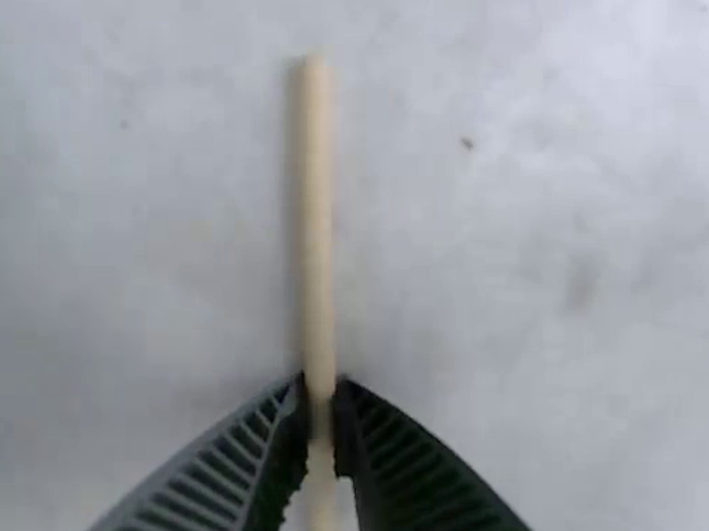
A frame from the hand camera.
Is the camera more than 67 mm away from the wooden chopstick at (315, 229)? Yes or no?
yes
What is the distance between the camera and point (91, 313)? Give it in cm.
about 12.4 cm
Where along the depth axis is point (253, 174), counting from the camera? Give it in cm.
about 11.5 cm
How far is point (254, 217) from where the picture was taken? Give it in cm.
about 11.7 cm
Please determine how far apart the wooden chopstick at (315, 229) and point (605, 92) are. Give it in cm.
about 5.6 cm
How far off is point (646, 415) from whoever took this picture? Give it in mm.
about 128 mm
